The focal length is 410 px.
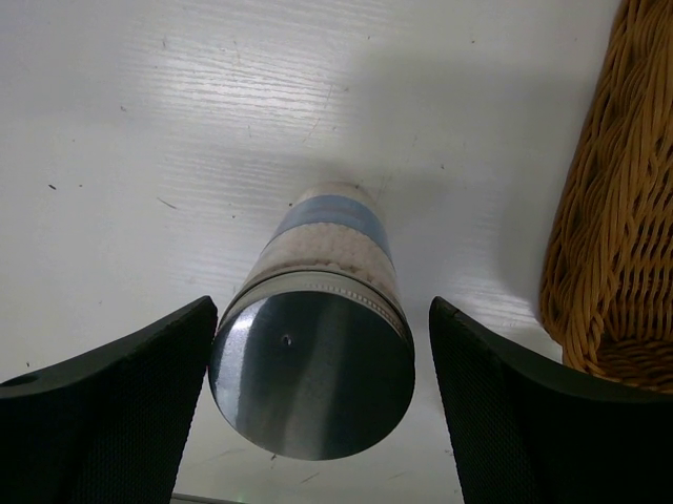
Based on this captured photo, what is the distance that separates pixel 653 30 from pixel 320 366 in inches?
7.95

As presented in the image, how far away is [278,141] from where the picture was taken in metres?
0.234

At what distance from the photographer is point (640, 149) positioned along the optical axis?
0.168 metres

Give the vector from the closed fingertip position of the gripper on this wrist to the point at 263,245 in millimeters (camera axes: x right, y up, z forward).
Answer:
(-39, 23, 107)

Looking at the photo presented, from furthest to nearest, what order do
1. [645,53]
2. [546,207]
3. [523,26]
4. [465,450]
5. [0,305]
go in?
[0,305]
[546,207]
[523,26]
[645,53]
[465,450]

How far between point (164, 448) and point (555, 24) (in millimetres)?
251

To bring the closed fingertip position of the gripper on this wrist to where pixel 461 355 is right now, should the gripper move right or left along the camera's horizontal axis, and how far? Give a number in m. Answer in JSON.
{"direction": "right", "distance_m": 0.038}

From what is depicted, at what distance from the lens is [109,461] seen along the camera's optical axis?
0.081 metres

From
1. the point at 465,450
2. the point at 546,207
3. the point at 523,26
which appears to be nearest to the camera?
the point at 465,450

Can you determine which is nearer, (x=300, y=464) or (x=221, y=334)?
(x=221, y=334)

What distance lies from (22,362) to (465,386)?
326mm

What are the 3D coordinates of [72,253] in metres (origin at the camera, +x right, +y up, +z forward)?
(-0.170, 0.001, 0.263)

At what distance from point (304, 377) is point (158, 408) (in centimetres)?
3.7

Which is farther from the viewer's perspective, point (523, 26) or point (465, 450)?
point (523, 26)

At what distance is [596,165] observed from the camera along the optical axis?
0.210 meters

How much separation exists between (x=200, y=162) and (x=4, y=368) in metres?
0.220

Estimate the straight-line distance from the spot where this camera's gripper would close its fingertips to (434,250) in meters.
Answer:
0.124

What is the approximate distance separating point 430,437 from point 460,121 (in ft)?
0.724

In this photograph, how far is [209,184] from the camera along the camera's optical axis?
0.800 ft

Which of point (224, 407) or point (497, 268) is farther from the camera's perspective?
point (497, 268)

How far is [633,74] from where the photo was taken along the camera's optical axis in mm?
187

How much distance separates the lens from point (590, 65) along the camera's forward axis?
21.3 cm

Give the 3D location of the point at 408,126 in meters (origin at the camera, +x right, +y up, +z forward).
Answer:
(0.040, 0.072, 0.228)

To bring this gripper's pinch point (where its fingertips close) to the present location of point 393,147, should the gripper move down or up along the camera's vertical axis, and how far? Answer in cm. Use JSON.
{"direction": "up", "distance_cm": 7.8}

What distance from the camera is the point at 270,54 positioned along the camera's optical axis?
218 millimetres

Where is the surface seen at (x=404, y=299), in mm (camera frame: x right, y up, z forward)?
(43, -28, 264)

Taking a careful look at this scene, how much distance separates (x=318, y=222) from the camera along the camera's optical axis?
0.505 feet
